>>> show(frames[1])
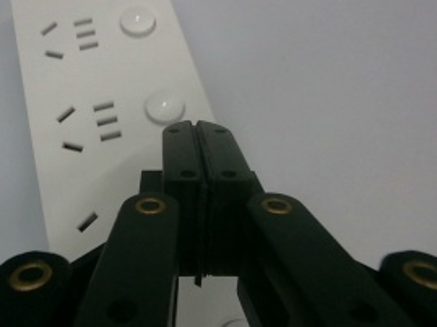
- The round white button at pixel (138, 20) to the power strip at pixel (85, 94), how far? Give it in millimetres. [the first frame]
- 40 mm.
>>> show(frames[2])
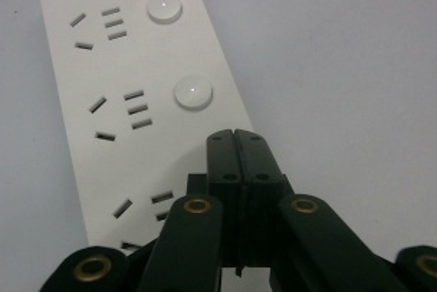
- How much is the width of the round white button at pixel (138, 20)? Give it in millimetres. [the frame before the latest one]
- 14 mm.
